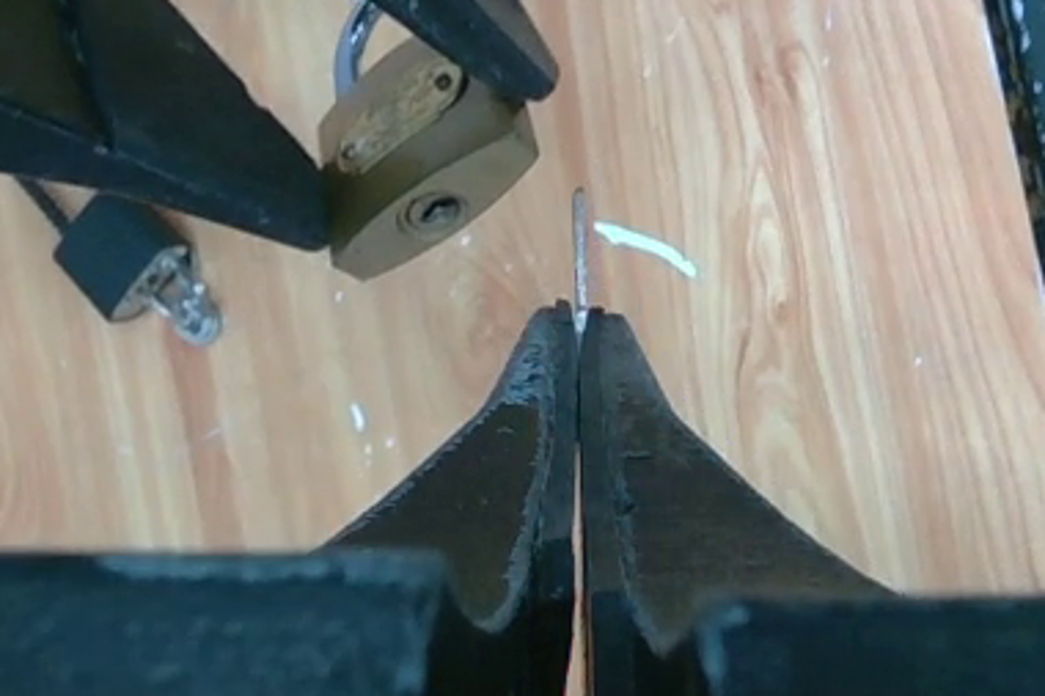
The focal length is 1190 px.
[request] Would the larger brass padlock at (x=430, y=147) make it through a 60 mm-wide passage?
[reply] Yes.
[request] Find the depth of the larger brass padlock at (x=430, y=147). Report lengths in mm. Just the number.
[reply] 174
